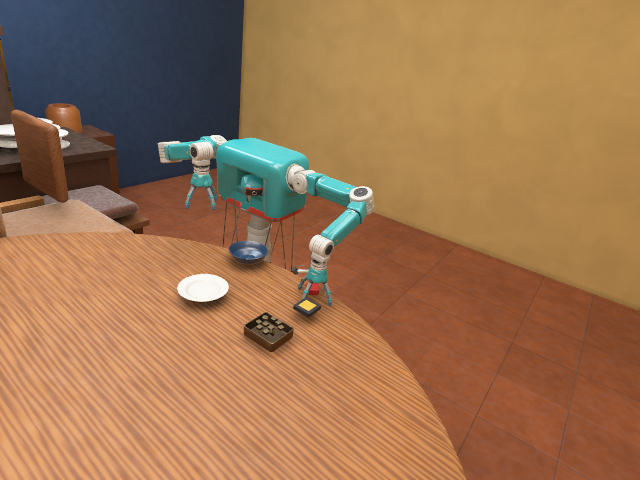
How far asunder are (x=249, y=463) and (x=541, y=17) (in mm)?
3686

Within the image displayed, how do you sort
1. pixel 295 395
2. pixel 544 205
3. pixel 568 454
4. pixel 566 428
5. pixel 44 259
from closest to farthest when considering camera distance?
pixel 295 395 → pixel 44 259 → pixel 568 454 → pixel 566 428 → pixel 544 205

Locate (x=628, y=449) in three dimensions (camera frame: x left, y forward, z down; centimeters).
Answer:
(-157.7, 212.8, 107.1)

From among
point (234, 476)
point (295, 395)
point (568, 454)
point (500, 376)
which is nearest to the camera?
point (234, 476)

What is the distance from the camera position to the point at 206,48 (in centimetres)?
454.8

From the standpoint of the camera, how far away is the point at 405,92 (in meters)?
4.013

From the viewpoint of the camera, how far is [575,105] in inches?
128.19

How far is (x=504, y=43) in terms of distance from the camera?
341.2cm

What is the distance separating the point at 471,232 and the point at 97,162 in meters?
3.243

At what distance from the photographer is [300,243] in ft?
12.207

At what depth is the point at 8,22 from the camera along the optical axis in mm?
3095

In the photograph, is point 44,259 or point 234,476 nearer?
point 234,476

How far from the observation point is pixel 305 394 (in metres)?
1.175

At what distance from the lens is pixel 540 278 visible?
3.706 metres

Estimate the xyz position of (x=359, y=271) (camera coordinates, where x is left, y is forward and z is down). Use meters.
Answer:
(-0.323, 3.407, 0.258)

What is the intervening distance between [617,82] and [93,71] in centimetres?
426.1

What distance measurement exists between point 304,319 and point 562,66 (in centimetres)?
307.7

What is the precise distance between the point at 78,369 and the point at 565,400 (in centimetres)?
247.7

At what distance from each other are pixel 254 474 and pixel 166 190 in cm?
392.7

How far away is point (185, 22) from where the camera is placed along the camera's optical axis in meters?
4.240

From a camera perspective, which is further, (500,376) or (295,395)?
(500,376)

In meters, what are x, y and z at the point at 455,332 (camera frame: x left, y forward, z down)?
(-0.921, 2.831, 0.629)

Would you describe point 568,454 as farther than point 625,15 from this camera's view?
No
